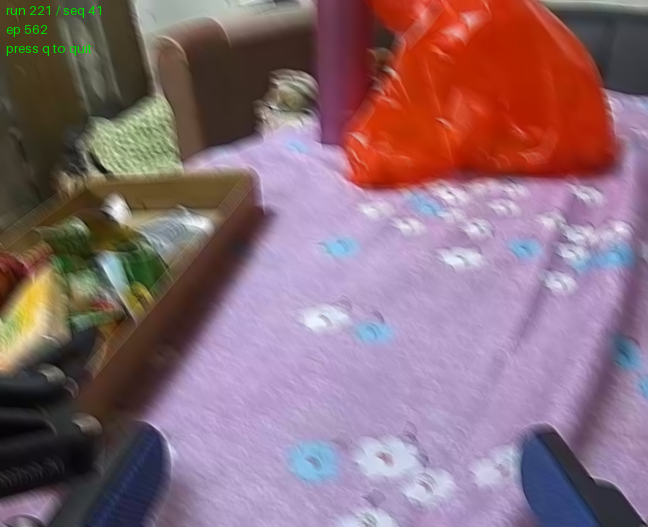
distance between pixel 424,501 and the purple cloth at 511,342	10.2 cm
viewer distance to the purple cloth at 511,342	23.7 cm
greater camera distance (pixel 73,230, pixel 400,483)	pixel 73,230
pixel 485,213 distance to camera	35.7 cm
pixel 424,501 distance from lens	17.0 cm
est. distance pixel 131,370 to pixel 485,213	26.8 cm
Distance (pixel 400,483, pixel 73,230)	25.0 cm
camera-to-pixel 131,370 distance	25.4 cm
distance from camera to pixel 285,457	20.2 cm
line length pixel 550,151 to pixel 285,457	32.2 cm
